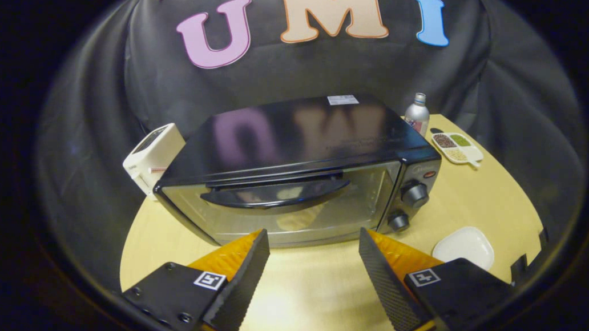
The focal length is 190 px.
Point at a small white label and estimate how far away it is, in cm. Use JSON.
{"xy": [342, 100], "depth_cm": 30.2}
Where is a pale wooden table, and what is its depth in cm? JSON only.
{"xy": [461, 206], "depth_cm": 31.1}
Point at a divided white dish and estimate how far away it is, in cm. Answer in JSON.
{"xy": [457, 148], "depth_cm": 45.9}
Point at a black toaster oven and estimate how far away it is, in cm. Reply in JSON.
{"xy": [301, 169], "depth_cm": 17.1}
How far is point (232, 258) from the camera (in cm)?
9.0
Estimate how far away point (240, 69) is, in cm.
52.7
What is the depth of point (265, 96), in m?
0.61
